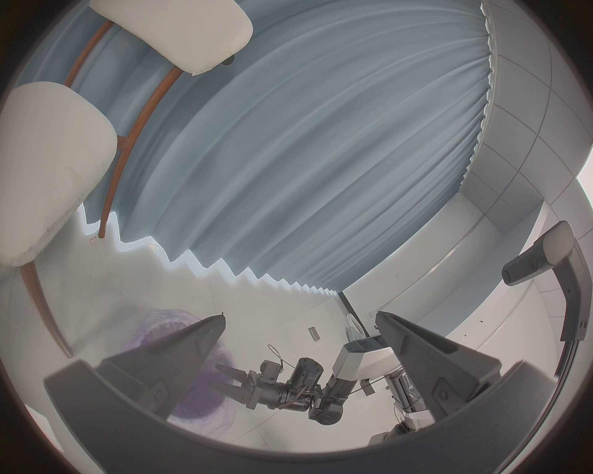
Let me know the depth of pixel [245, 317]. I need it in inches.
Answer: I'd estimate 29.4 inches.
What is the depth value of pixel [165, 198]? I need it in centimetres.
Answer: I'd say 44.9 centimetres.
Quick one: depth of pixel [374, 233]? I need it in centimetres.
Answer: It's 137.5 centimetres away.
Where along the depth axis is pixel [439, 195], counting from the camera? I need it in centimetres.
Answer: Maybe 152.9 centimetres.
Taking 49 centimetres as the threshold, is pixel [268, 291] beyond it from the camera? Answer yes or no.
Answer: yes
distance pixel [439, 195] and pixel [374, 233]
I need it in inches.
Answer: About 46.4 inches apart.
